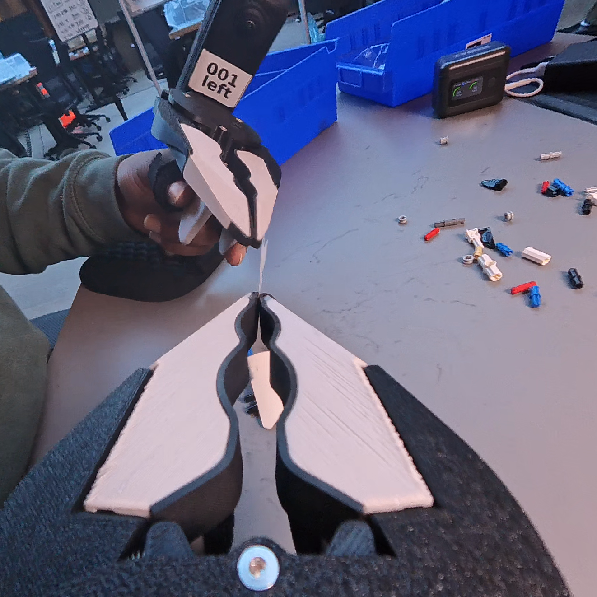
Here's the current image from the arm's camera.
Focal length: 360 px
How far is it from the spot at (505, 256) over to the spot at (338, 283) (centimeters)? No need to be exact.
roughly 12cm
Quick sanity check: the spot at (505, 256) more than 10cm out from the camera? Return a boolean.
true
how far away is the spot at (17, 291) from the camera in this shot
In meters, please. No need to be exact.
roughly 1.84m
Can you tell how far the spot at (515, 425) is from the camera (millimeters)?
roughly 196mm
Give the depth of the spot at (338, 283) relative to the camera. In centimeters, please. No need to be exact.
roughly 32cm
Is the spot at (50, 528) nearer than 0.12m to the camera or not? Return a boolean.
true
